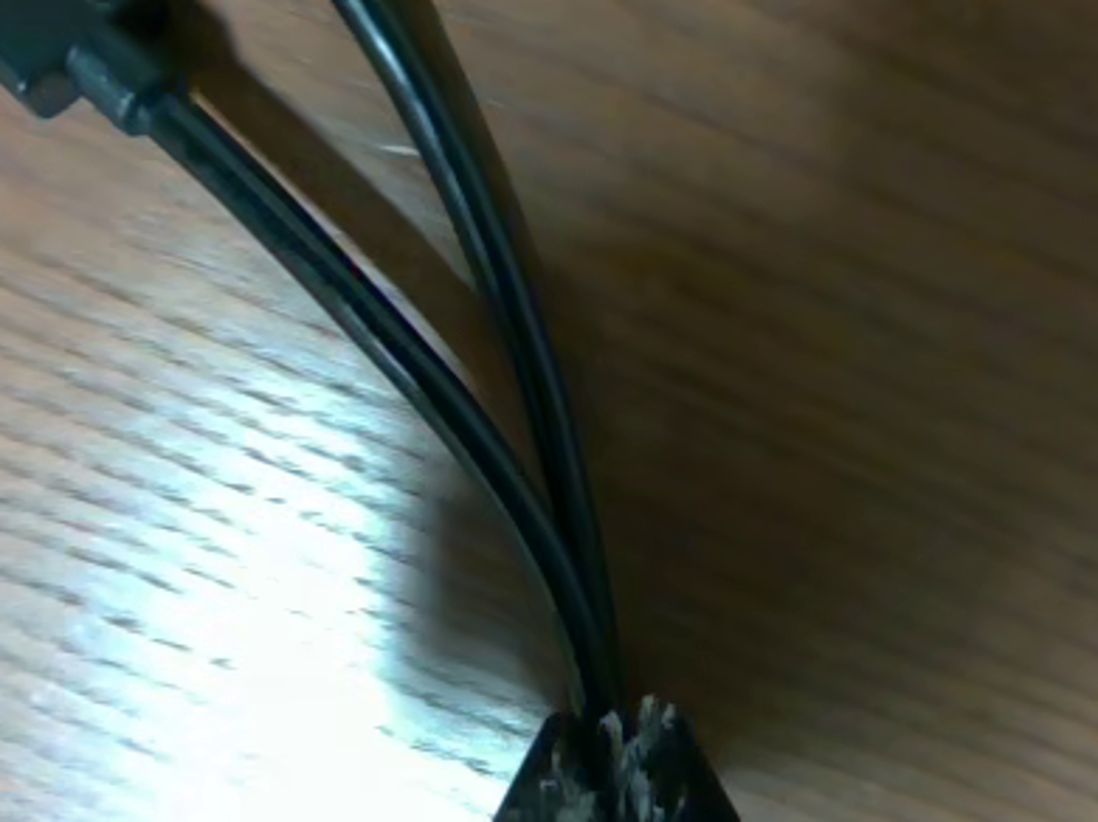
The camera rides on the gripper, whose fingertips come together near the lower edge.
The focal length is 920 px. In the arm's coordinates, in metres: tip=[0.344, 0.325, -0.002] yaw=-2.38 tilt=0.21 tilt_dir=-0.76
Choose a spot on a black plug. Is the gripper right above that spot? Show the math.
Black plug: at (57, 35)
Spot straight below the gripper: (596, 788)
Gap right in the image ≈ -0.044 m
Gap up in the image ≈ 0.074 m
Image right, in the arm's axes = (cos(yaw), sin(yaw)) = (cos(-2.38), sin(-2.38)) = (-0.724, -0.690)
Image up, in the arm's axes = (-sin(yaw), cos(yaw)) = (0.690, -0.724)
Move = gap right · image right + gap up · image up = -0.044 · (-0.724, -0.690) + 0.074 · (0.690, -0.724) = (0.083, -0.023) m
New position = tip + move = (0.344, 0.325) + (0.083, -0.023) = (0.427, 0.302) m
Length of the move = √(0.083² + (-0.023)²) = 0.086 m
Lined up (within 0.02 m)? 0.086 ≥ 0.02, so no
